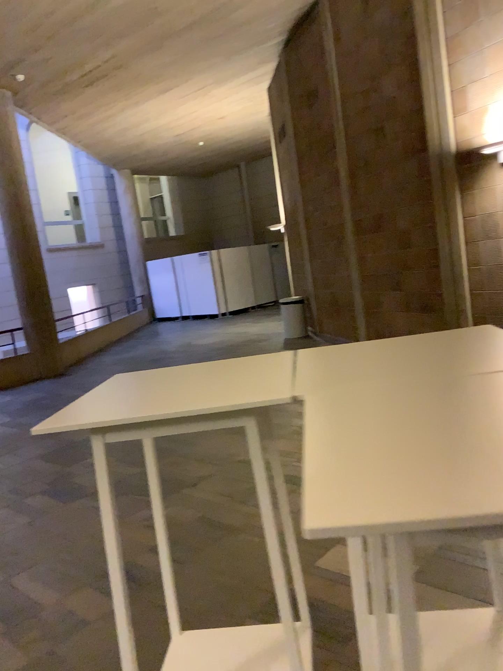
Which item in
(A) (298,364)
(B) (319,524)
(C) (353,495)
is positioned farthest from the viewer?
(A) (298,364)

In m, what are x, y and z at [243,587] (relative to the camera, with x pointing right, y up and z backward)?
(-0.03, -1.19, -2.56)

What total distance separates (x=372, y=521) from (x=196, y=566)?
7.97 ft

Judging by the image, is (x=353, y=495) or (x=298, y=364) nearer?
(x=353, y=495)

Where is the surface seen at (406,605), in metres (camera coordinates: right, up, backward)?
(0.21, -0.38, -0.76)

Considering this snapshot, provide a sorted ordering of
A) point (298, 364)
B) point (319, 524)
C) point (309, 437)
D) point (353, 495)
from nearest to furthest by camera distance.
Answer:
point (319, 524) < point (353, 495) < point (309, 437) < point (298, 364)

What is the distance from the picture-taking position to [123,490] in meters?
4.13

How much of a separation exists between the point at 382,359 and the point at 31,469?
401cm

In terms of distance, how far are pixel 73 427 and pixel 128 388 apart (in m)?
0.23

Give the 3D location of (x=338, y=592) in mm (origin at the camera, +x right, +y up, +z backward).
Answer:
(376, -1131, -2381)

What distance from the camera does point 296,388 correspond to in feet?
4.17

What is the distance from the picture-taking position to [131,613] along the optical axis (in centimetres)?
245

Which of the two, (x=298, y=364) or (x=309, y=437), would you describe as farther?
(x=298, y=364)

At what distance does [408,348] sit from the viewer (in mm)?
1468

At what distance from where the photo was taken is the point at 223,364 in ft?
5.40

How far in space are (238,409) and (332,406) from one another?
28 centimetres

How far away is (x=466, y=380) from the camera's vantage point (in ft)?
3.65

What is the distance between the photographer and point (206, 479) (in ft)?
12.9

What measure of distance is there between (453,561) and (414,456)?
1997 millimetres

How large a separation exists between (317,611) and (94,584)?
1.16m

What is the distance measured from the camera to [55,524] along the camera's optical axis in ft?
11.6

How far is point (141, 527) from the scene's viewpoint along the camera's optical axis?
3.32 meters
